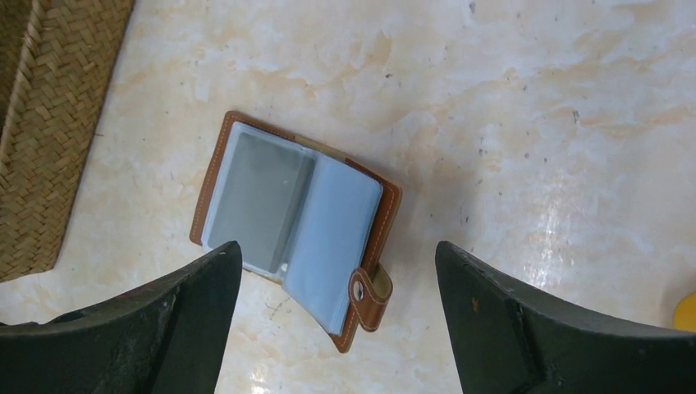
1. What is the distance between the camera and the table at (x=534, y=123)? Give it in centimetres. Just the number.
19.9
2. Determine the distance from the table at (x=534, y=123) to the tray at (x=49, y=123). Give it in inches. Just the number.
13.0
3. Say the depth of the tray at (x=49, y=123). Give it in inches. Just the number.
10.1
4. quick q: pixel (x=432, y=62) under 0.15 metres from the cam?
No
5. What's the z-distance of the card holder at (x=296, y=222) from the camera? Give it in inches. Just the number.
9.4
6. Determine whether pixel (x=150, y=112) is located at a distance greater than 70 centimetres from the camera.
No
